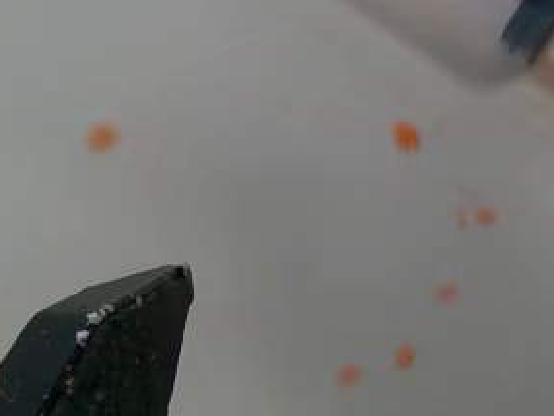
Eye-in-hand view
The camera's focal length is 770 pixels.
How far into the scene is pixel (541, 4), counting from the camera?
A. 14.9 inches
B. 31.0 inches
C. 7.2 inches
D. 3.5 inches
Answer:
C
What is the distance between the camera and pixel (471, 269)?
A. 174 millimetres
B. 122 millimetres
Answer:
A
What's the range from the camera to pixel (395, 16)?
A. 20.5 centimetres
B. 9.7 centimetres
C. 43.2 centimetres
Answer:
A
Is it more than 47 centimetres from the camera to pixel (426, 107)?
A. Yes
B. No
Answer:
B
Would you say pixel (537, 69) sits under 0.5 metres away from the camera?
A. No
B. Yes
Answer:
B
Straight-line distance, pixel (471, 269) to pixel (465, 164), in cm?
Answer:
2.8 centimetres.
